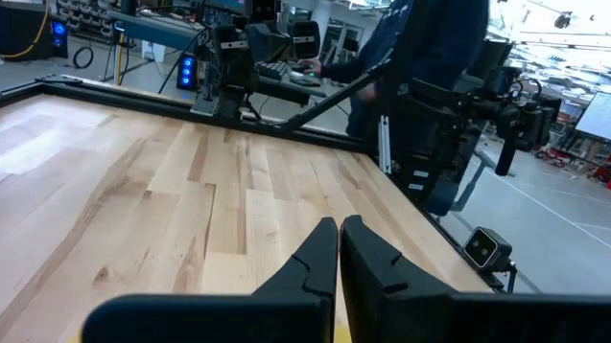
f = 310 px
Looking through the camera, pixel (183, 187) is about 43.6 cm away.
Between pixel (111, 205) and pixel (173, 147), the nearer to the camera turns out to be pixel (111, 205).
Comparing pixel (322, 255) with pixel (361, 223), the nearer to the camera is pixel (322, 255).
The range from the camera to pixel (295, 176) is 56.5 cm.
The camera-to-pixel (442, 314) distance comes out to 3.9 cm.
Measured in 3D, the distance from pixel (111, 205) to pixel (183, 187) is 9.6 cm.
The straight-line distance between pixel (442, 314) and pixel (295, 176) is 52.7 cm.
